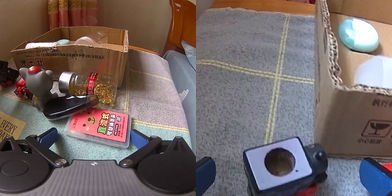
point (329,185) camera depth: 17.1 centimeters.
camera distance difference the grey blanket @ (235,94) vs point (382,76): 7.1 centimeters.
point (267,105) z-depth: 21.7 centimeters.
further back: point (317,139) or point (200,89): Point (200,89).
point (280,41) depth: 28.8 centimeters.
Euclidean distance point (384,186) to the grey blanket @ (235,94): 16.0 centimeters.
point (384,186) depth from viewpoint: 10.8 centimeters.
